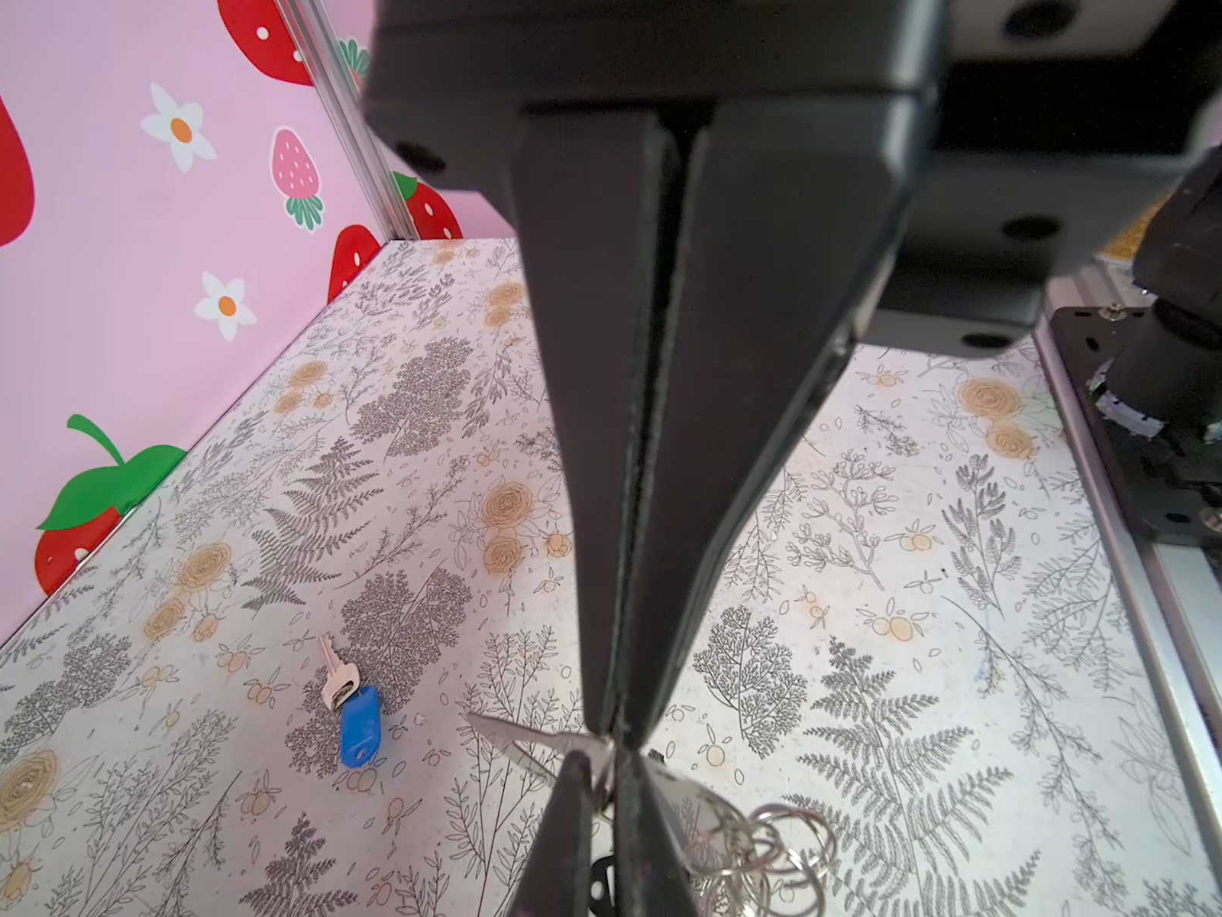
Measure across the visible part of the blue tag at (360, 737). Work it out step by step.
Actual span ≈ 4.3 cm
Endpoints: (360, 688), (360, 767)
Span in the image = 767 − 688 = 79 px
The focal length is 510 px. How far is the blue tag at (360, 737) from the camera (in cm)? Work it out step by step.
Depth = focal length × actual span ÷ span in the image = 510 × 4.3 ÷ 79 = 27.8 cm
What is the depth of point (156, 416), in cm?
48.9
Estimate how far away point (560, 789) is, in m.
0.082
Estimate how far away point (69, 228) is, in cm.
41.9
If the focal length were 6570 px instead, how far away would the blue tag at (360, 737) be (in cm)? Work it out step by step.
Depth = focal length × actual span ÷ span in the image = 6570 × 4.3 ÷ 79 = 357.6 cm
